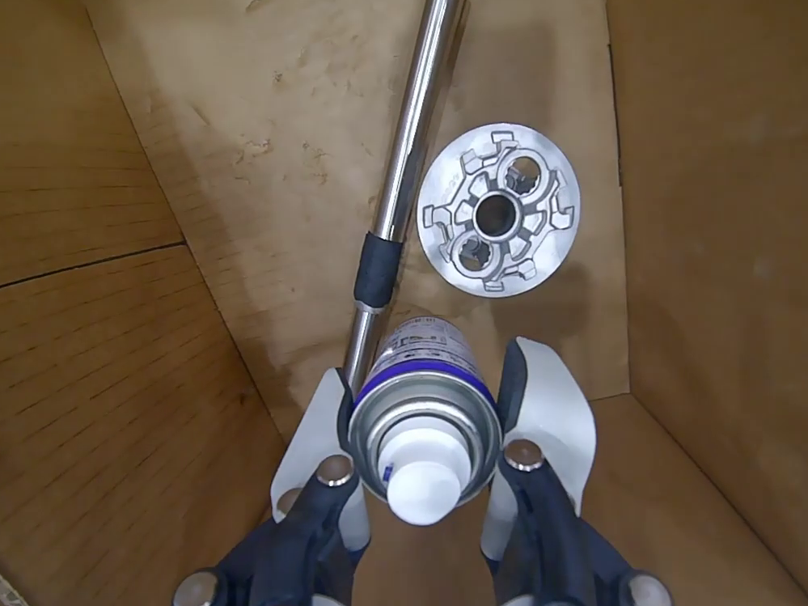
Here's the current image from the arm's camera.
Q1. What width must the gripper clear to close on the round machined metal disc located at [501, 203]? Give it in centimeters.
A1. 5.8 centimeters

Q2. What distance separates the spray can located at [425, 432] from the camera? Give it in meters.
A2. 0.090 meters

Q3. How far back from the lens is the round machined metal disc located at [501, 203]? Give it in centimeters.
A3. 13.8 centimeters

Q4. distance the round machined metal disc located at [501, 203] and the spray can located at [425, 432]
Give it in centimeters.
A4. 8.9 centimeters

